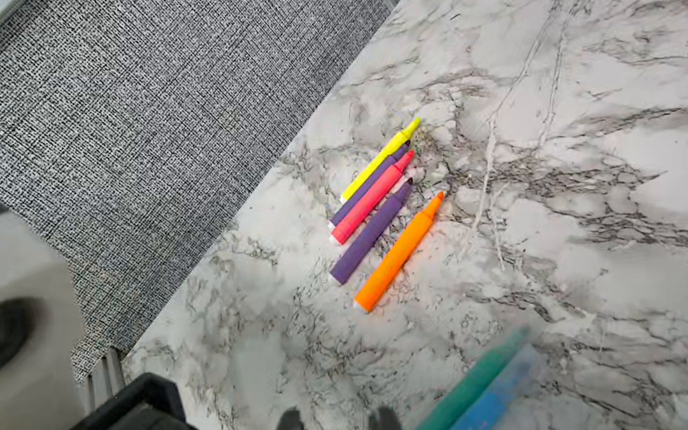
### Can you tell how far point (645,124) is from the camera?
32.8 cm

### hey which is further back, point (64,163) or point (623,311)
point (64,163)

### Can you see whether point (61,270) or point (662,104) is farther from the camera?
point (662,104)

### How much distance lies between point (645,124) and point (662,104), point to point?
1.8 cm

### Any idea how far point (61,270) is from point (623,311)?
28.3 cm

